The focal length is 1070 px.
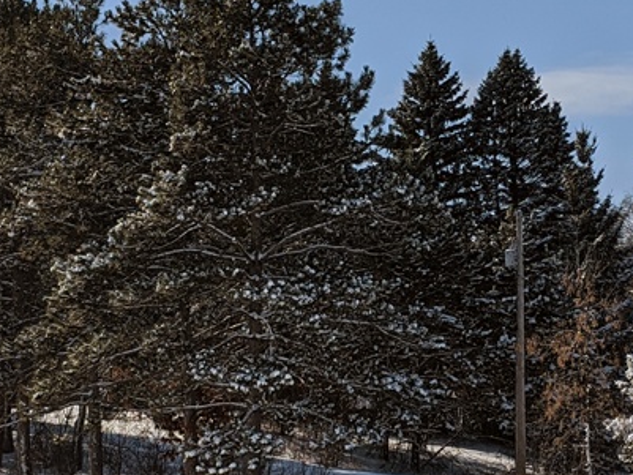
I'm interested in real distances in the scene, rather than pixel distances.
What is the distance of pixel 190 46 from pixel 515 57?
24.0m

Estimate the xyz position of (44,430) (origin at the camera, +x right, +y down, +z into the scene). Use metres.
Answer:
(-7.08, 4.96, 28.33)

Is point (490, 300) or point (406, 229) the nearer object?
point (406, 229)

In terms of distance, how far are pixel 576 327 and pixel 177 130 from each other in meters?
19.2

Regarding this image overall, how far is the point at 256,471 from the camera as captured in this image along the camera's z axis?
1910 cm

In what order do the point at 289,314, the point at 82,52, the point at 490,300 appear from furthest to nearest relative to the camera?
the point at 490,300
the point at 82,52
the point at 289,314

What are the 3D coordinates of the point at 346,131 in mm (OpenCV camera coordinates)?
(545, -1965, 19703)

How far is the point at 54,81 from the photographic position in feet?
74.0

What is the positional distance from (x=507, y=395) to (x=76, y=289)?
68.2 feet

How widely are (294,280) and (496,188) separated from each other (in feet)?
70.9

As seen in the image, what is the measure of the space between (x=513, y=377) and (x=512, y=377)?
0.07m

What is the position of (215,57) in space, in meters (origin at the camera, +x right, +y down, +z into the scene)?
(-1.80, -3.20, 18.79)

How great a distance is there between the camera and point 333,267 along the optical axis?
20028 millimetres

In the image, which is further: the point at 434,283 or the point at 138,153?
the point at 434,283

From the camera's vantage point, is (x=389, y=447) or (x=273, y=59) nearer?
(x=273, y=59)

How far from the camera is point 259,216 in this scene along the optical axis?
19374 mm

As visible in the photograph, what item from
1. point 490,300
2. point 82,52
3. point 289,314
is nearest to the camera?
point 289,314

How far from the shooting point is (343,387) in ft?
63.1

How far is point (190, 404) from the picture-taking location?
19296 millimetres

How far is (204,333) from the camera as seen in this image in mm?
19326

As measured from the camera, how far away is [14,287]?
79.8 ft

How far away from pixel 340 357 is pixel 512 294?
17051 mm

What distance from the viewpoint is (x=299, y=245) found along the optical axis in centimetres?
1972
